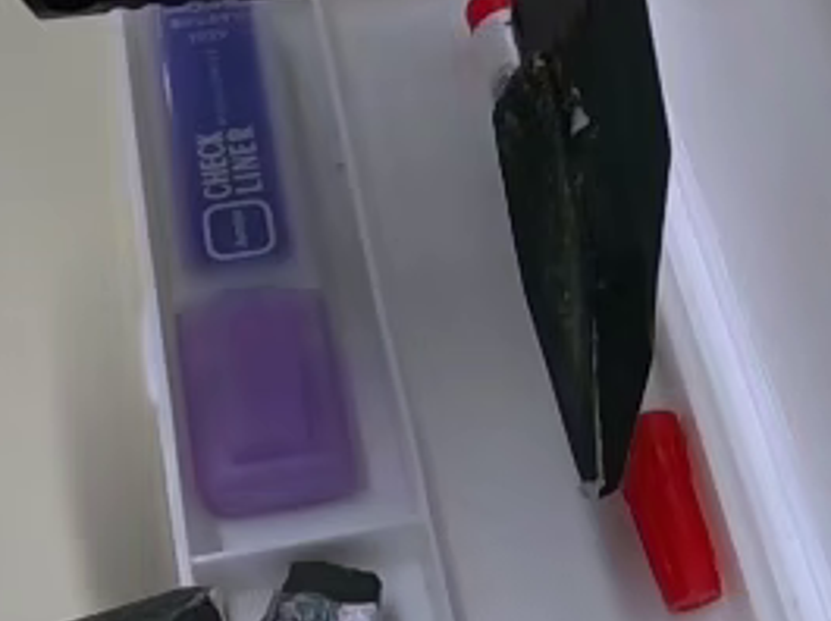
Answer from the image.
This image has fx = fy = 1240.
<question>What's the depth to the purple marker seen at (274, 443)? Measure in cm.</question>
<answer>19.6 centimeters</answer>
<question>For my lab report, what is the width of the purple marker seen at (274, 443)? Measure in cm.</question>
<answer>2.6 centimeters</answer>
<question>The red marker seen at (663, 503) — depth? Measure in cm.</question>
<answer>21.1 centimeters</answer>
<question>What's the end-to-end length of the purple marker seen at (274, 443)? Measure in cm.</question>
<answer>3.7 centimeters</answer>
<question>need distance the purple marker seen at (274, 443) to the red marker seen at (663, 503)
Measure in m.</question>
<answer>0.066 meters</answer>
